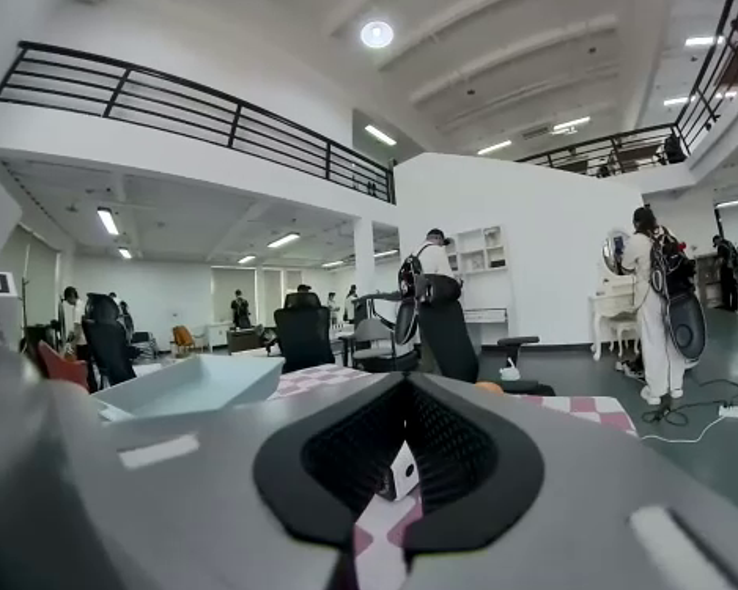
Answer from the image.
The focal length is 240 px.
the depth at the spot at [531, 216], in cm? Approx. 283.3 cm
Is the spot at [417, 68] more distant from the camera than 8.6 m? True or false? False
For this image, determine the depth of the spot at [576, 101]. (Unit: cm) Approx. 402.1 cm
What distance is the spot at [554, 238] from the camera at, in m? Approx. 2.638 m
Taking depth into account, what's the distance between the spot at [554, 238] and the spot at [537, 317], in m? Approx. 1.171 m
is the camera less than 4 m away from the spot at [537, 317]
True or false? True
